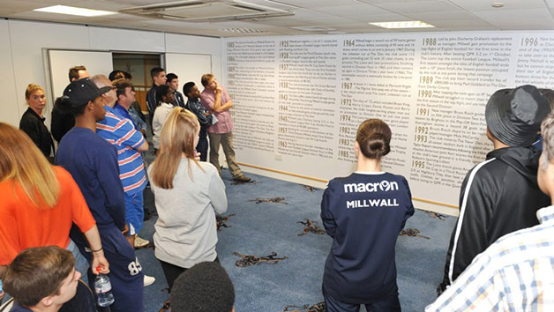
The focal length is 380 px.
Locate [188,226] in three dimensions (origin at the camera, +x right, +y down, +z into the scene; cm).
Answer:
(-50, 40, 214)

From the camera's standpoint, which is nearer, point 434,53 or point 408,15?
point 408,15

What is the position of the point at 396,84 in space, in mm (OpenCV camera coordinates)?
(1549, -932, 4863)

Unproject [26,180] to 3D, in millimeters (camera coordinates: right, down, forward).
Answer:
(-1036, 101, 1555)

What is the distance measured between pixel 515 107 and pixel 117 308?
230 centimetres

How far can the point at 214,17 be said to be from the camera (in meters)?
3.64

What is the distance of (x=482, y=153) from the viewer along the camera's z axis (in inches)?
174

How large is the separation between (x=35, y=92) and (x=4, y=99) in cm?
76

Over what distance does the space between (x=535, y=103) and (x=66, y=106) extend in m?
2.25

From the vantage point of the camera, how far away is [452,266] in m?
1.60

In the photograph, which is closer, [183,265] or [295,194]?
[183,265]

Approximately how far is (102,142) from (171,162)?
37cm

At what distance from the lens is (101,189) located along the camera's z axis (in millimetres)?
2020

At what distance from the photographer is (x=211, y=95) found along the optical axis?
565cm

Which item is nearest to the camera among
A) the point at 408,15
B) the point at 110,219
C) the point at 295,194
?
the point at 110,219

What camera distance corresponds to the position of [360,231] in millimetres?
1768

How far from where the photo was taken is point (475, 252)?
1558mm

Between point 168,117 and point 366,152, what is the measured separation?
44.1 inches

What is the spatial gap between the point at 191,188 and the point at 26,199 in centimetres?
76

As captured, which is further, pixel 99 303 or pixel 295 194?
pixel 295 194

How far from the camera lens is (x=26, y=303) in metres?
1.32

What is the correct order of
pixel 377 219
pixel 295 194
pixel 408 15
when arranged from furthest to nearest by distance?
pixel 295 194 → pixel 408 15 → pixel 377 219

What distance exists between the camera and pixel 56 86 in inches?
171
